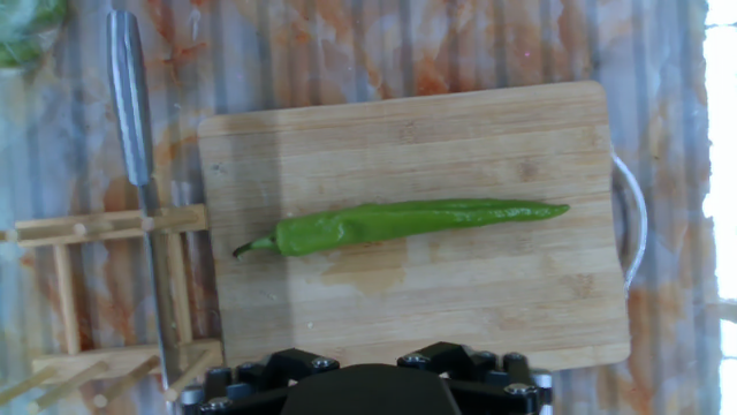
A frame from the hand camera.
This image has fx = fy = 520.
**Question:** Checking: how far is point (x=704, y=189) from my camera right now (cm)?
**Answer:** About 45.6 cm.

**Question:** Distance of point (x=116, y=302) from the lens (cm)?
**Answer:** About 44.7 cm.

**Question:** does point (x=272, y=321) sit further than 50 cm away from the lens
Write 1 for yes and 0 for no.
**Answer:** 0

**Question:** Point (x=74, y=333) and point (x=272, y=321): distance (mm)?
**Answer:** About 171 mm.

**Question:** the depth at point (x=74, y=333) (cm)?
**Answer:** About 44.4 cm.

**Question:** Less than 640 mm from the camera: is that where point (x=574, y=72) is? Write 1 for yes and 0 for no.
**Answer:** 1

